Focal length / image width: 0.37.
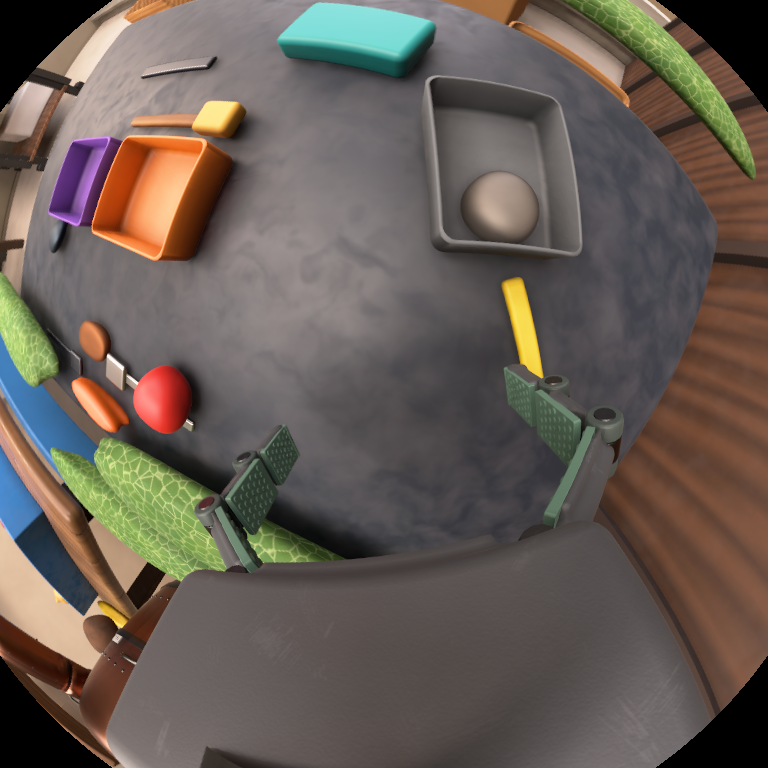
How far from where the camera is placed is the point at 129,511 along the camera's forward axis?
243mm

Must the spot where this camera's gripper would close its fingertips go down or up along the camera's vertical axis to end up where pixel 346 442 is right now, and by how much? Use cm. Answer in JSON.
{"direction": "down", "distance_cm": 3.2}

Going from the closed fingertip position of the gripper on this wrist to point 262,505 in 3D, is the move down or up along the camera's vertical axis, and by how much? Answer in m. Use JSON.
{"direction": "down", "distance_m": 0.042}

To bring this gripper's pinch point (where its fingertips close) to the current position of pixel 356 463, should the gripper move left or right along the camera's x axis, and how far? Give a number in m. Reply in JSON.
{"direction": "left", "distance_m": 0.032}

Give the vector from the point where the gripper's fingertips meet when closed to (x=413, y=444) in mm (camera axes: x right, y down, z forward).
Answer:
(19, 34, 72)

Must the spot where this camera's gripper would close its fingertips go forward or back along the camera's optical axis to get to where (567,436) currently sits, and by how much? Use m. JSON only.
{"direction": "back", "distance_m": 0.077}

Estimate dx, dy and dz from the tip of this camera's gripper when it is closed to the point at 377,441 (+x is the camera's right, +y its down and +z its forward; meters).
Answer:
(-0.013, 0.031, 0.073)

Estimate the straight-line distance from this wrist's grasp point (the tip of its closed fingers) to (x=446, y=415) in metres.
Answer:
0.077

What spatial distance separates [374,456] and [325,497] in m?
0.074

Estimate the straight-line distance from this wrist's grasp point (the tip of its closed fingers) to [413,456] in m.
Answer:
0.091

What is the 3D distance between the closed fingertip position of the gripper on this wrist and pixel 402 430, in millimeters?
72

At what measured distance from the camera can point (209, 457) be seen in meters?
0.260

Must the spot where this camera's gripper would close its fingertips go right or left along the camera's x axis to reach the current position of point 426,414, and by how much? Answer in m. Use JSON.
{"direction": "right", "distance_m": 0.028}

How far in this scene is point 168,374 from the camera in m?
0.200

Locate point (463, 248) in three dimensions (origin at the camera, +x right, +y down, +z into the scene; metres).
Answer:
(0.050, -0.086, 0.160)

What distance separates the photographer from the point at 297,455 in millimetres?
177

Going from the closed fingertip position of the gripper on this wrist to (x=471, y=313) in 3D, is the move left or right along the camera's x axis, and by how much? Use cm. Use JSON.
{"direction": "right", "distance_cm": 5.9}

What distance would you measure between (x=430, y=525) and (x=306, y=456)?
0.151 meters

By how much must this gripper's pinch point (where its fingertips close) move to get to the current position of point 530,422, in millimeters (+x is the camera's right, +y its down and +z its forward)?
(69, 1, -37)

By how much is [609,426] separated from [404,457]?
188mm
